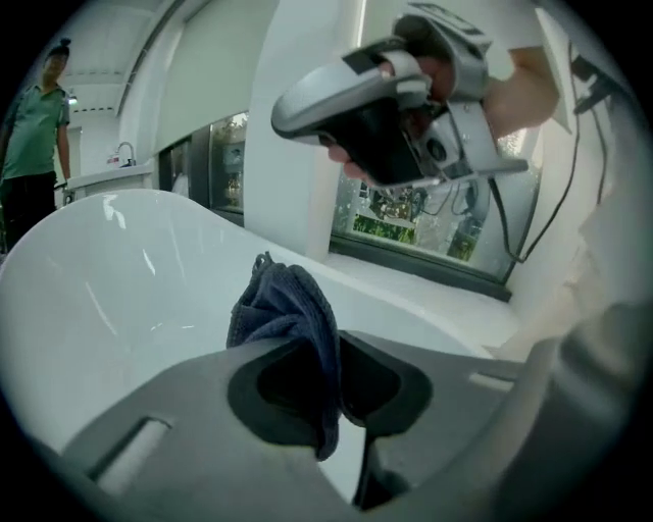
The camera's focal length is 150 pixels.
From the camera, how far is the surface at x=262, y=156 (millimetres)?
329
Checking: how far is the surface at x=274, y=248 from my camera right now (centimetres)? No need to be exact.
33
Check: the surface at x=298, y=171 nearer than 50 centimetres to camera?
yes
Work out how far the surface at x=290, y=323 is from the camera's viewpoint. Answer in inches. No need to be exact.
4
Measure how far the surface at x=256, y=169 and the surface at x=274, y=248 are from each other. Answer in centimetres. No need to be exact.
22
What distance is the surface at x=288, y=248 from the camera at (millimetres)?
402
